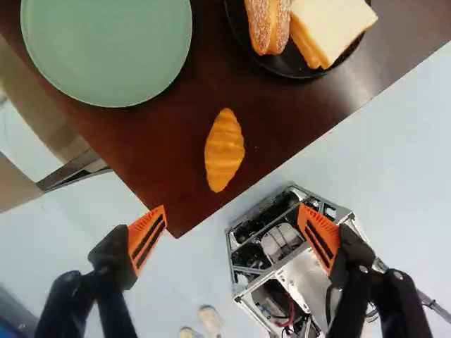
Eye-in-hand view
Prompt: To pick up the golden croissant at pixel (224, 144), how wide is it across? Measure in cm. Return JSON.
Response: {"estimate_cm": 6.6}

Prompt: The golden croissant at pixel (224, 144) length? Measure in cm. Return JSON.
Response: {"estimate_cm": 13.5}

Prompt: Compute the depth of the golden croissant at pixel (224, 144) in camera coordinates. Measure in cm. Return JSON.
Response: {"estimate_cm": 27.2}

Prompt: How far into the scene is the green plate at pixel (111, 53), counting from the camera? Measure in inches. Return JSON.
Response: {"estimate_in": 10.3}

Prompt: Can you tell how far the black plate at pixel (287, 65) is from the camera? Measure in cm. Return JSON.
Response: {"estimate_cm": 29.7}

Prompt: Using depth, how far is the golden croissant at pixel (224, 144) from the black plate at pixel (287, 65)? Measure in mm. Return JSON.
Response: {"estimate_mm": 185}

